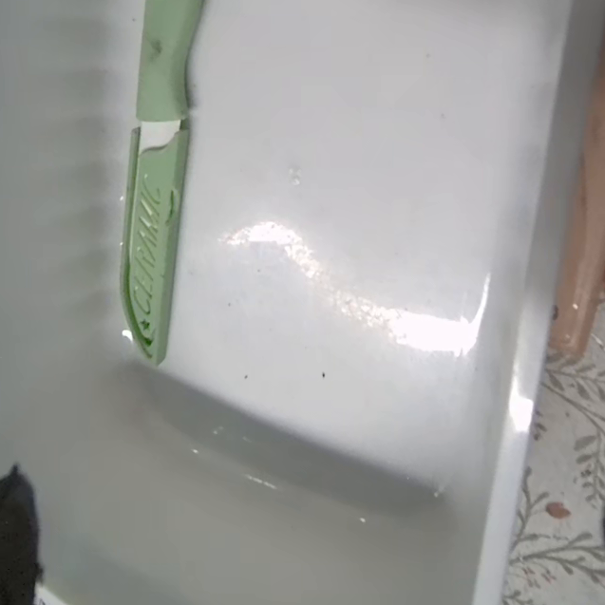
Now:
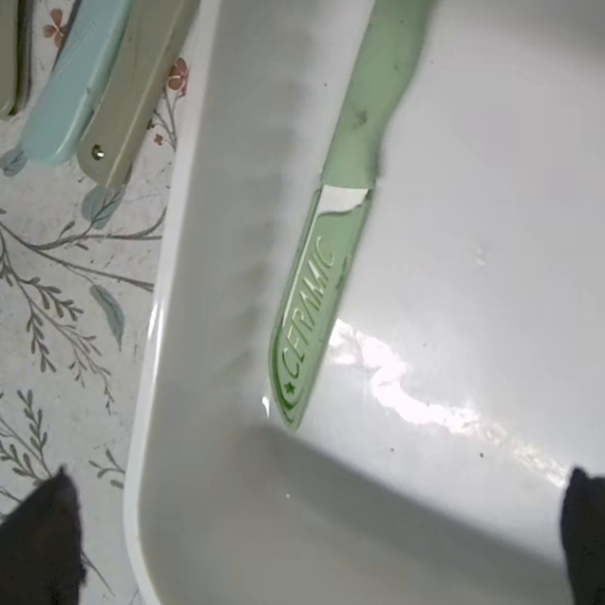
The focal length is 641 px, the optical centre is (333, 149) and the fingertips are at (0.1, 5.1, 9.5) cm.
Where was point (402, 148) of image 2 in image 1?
[208, 74]
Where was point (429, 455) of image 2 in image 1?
[278, 378]
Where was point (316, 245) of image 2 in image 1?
[145, 182]
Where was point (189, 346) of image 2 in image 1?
[12, 302]
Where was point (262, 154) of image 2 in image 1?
[70, 97]
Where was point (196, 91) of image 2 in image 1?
out of view
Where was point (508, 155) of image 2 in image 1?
[305, 66]
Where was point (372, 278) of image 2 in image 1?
[203, 208]
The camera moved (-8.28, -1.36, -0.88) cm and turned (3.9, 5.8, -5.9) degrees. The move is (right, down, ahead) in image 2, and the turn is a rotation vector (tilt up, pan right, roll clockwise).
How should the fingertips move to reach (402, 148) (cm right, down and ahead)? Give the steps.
Match in image 1: (208, 74)
Lens distortion: small
With the camera's turn undone = (208, 74) rotated by (-3.9, -5.8, 5.9) degrees = (147, 101)
Disparity in x = 147 - 402 = -255 px
Pixels from centre = 147 - 333 = -186 px
Depth = (focal length · move right - pixels from centre · move ahead) / disparity = (641 · (-8.28) - (-186) · (-0.88)) / (-255) = (-5307.48 - 163.68) / (-255) = -5471.16 / (-255) = 21.5 cm
Right of the camera = (x - centre x) · depth / focal length = (402 - 333) · 21.5 / 641 = 2.3 cm
Down from the camera = (y - centre y) · depth / focal length = (148 - 149) · 21.5 / 641 = 0.0 cm
From the fingertips = (right, down, depth) - fingertips = (2.3, 0.0, 21.5) - (0.1, 5.1, 9.5) = (2.2, -5.1, 12.0) cm
If I closed now, would that point be between the fingertips? no
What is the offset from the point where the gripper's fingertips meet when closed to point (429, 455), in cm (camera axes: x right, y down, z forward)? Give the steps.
Match in image 1: (278, 378)
Lens distortion: small
With the camera's turn undone = (278, 378) rotated by (-3.9, -5.8, 5.9) degrees = (183, 422)
Disparity in x = 183 - 429 = -246 px
Pixels from centre = 183 - 333 = -150 px
Depth = (focal length · move right - pixels from centre · move ahead) / disparity = (641 · (-8.28) - (-150) · (-0.88)) / (-246) = (-5307.48 - 132) / (-246) = -5439.48 / (-246) = 22.1 cm
Right of the camera ≈ 3.3 cm
Down from the camera ≈ 9.9 cm
From the fingertips = (right, down, depth) - fingertips = (3.3, 9.9, 22.1) - (0.1, 5.1, 9.5) = (3.2, 4.8, 12.6) cm
If I closed now, would that point be between the fingertips? no
